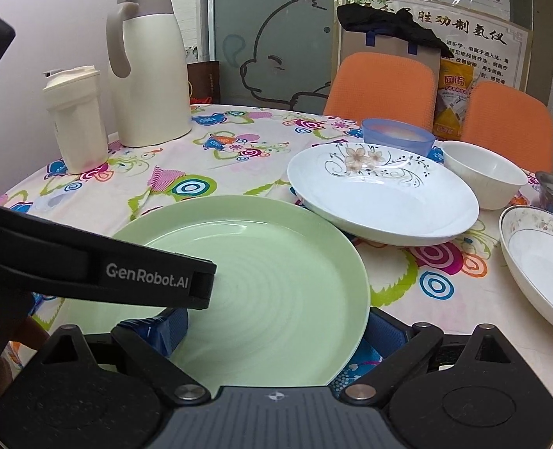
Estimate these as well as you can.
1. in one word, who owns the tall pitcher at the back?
unknown
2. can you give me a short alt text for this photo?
a black robot gripper reaches over dishes on a table with a colorful patterned cover.
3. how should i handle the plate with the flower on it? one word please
gently
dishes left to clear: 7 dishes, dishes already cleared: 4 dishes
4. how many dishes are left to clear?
7 dishes left
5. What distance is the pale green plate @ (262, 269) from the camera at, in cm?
18.8
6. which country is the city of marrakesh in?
marrakesh is in morocco.
